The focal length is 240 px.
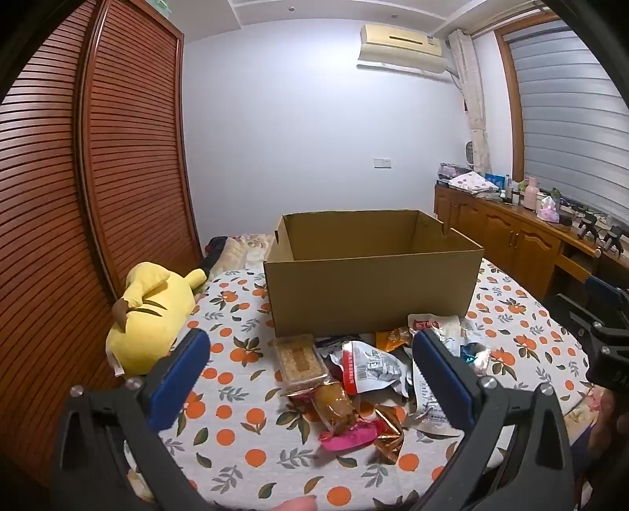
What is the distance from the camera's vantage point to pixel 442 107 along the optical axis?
184.2cm

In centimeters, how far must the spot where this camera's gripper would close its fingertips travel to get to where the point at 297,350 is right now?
17.6

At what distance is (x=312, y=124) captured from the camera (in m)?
1.92

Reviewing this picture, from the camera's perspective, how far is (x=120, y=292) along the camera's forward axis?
625 millimetres

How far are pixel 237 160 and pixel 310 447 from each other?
2232 millimetres

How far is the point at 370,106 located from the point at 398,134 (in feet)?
1.25

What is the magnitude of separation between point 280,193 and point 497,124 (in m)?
2.19

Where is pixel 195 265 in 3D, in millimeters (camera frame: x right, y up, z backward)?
(-674, -27, -1286)

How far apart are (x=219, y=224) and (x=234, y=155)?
0.69m

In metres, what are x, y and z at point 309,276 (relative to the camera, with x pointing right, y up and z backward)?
(-0.003, -0.019, -0.288)

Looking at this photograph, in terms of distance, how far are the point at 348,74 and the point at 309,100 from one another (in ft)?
1.51

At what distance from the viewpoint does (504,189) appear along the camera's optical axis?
4.781 ft

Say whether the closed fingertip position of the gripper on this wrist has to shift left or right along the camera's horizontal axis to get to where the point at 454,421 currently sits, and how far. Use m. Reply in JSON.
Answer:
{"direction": "right", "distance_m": 0.050}

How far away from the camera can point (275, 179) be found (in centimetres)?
211.0

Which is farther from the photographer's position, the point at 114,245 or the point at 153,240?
the point at 153,240

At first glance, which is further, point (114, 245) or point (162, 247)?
point (162, 247)

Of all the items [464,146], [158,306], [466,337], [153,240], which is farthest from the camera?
[464,146]

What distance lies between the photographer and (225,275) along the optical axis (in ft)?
1.75

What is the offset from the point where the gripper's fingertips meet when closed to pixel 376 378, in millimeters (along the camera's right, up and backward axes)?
(69, -91, -100)

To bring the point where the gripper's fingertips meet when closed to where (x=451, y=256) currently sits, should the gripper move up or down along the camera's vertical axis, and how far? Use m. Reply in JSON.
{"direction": "up", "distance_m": 0.041}

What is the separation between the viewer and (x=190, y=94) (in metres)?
1.67

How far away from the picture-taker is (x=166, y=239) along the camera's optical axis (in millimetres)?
984

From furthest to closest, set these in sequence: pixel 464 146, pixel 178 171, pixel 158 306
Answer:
pixel 464 146 → pixel 178 171 → pixel 158 306

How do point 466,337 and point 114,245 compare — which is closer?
point 466,337

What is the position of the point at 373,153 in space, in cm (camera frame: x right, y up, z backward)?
(57.6, 100.6, -206.3)

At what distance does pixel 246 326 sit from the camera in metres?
0.36

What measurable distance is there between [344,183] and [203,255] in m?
1.43
